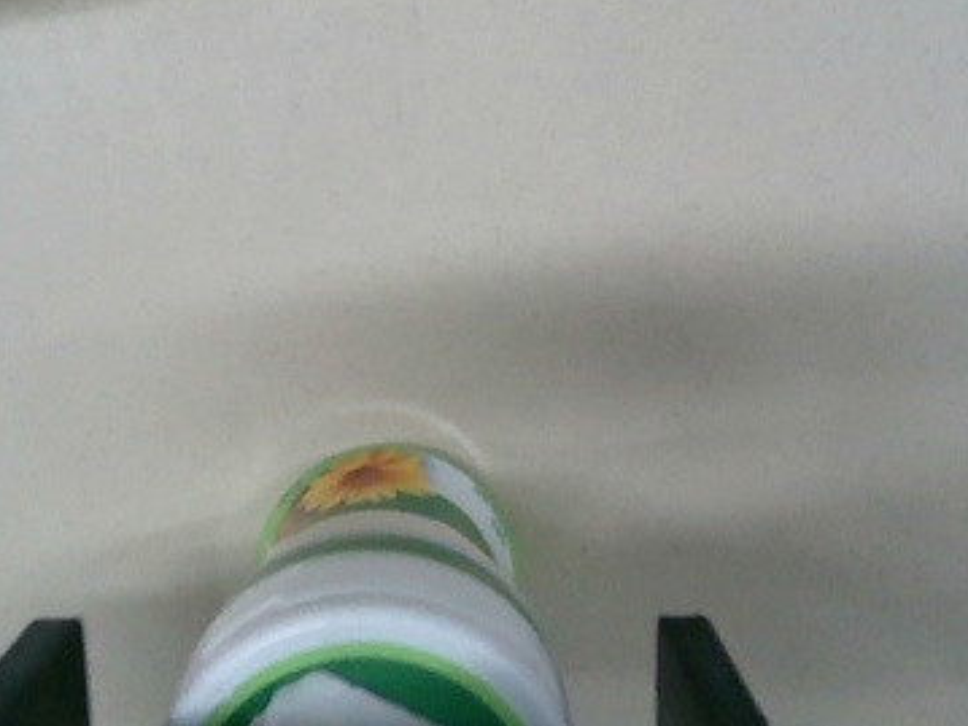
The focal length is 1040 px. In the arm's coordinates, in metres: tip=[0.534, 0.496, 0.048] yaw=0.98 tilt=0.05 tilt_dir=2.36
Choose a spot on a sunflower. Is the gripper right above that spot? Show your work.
Sunflower: pixel (378, 473)
Where the gripper would land: (376, 631)
Gap right in the image ≈ -0.001 m
Gap up in the image ≈ 0.015 m
Image right, in the arm's axes = (cos(yaw), sin(yaw)) = (cos(0.98), sin(0.98)) = (0.557, 0.830)
Image up, in the arm's axes = (-sin(yaw), cos(yaw)) = (-0.830, 0.557)
Move = gap right · image right + gap up · image up = -0.001 · (0.557, 0.830) + 0.015 · (-0.830, 0.557) = (-0.013, 0.008) m
New position = tip + move = (0.534, 0.496) + (-0.013, 0.008) = (0.521, 0.504) m
Distance to move = √((-0.013)² + 0.008²) = 0.015 m
Lined up (within 0.02 m)? 0.015 < 0.02, so yes
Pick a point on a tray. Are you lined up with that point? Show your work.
Tray: pixel (767, 176)
Where the gripper would land: (376, 631)
Gap right in the image ≈ 0.076 m
Gap up in the image ≈ 0.066 m
Image right, in the arm's axes = (cos(yaw), sin(yaw)) = (cos(0.98), sin(0.98)) = (0.557, 0.830)
Image up, in the arm's axes = (-sin(yaw), cos(yaw)) = (-0.830, 0.557)
Move = gap right · image right + gap up · image up = 0.076 · (0.557, 0.830) + 0.066 · (-0.830, 0.557) = (-0.012, 0.100) m
New position = tip + move = (0.534, 0.496) + (-0.012, 0.100) = (0.522, 0.596) m
Distance to move = √((-0.012)² + 0.100²) = 0.101 m
Lined up (within 0.02 m)? 0.101 ≥ 0.02, so no
